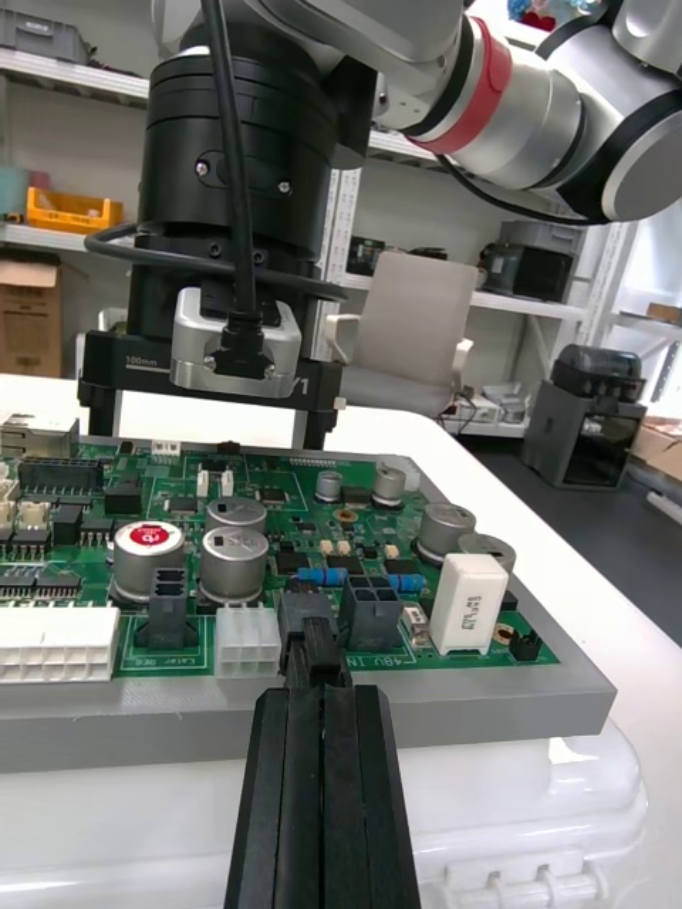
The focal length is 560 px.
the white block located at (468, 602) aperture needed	1.6 centimeters.
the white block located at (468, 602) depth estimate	14.1 centimeters.
